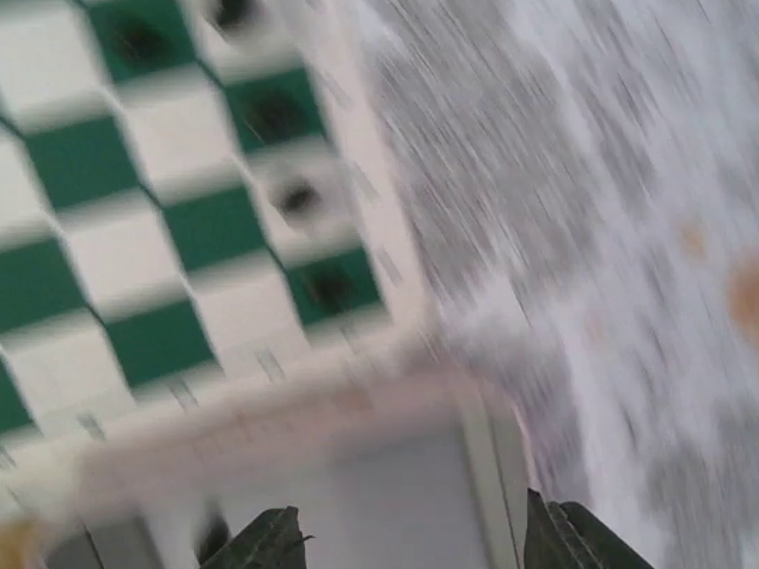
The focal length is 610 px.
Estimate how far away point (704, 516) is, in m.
0.33
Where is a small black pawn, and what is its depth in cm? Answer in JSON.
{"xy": [142, 45], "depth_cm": 21.9}
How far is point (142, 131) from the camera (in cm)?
22.5
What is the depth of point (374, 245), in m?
0.26
